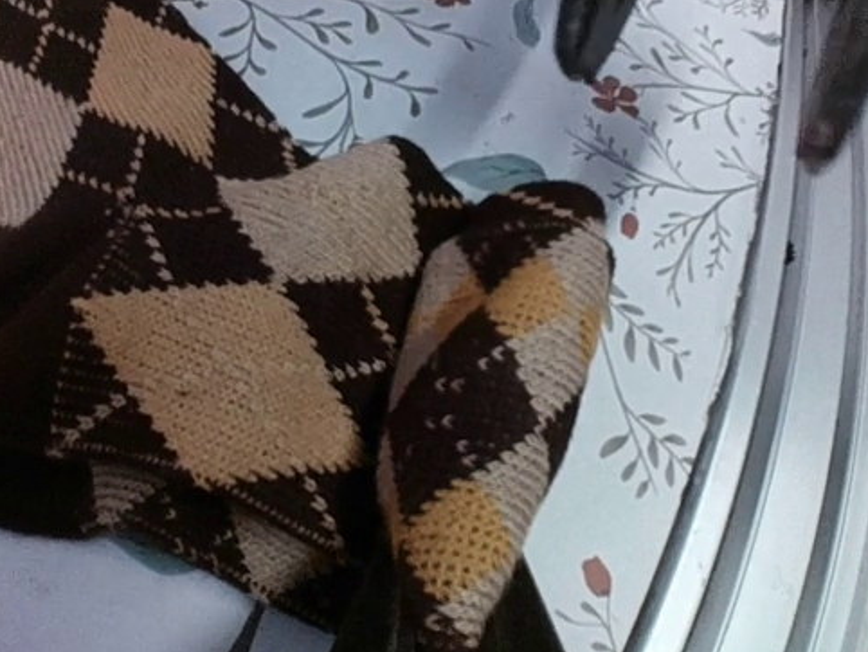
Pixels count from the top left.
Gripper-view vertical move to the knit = up
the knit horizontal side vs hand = left
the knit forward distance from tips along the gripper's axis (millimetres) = 13
